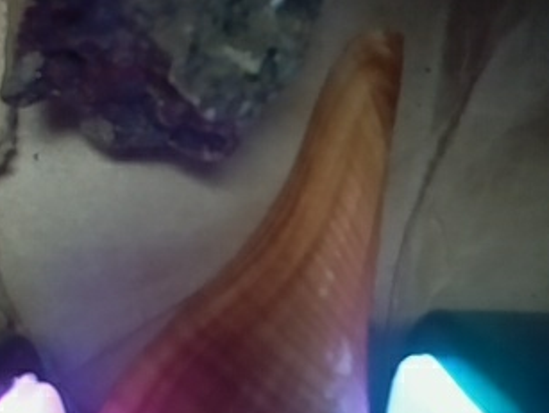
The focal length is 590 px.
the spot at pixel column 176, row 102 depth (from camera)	5.1 centimetres
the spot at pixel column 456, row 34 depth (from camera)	7.5 centimetres
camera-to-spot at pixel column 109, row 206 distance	6.5 centimetres
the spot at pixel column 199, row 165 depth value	6.7 centimetres
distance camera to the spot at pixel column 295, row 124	7.0 centimetres
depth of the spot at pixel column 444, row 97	7.5 centimetres
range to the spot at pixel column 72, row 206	6.3 centimetres
